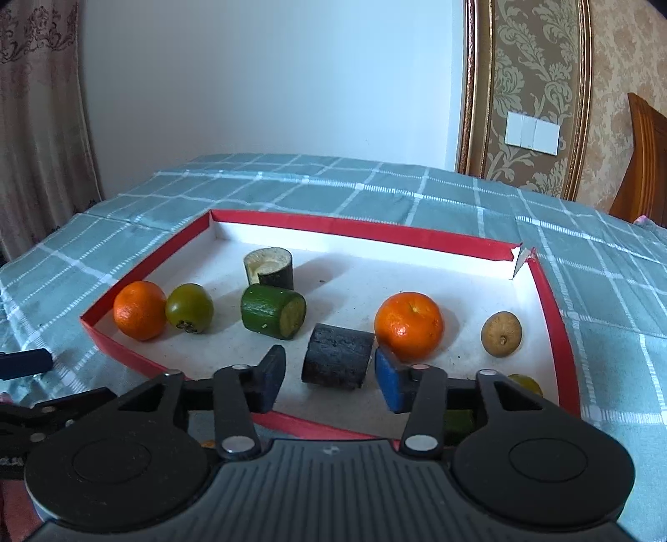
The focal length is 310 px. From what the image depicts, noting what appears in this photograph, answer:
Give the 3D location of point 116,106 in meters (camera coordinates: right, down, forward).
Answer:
(-0.729, -0.584, 0.755)

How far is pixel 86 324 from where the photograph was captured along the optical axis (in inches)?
6.42

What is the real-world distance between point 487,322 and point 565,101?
82.0 centimetres

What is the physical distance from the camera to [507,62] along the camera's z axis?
0.541 meters

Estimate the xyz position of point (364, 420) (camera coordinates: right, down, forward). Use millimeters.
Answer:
(18, 77, 155)

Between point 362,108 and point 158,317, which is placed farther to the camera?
point 362,108

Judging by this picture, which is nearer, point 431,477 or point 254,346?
point 431,477

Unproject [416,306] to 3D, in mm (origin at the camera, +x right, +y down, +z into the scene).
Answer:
(51, 17, 182)

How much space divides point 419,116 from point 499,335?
747 millimetres

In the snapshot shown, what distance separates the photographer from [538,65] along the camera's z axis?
0.523 meters

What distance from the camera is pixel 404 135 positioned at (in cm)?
77.4

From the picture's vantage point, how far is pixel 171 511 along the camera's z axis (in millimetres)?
35

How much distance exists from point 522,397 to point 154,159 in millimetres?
1117

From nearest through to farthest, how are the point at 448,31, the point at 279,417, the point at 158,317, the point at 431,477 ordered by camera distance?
the point at 431,477 < the point at 279,417 < the point at 158,317 < the point at 448,31

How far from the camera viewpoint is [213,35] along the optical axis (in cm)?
64.4

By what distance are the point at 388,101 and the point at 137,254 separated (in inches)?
28.18

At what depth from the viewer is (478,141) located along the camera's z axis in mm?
670

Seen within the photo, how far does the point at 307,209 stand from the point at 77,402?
0.333m

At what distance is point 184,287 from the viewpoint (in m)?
0.198

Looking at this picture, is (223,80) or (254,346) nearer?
(254,346)

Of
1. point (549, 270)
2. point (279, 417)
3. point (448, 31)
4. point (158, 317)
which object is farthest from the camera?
point (448, 31)

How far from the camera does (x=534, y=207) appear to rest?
418 mm

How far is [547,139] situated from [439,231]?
2.286ft
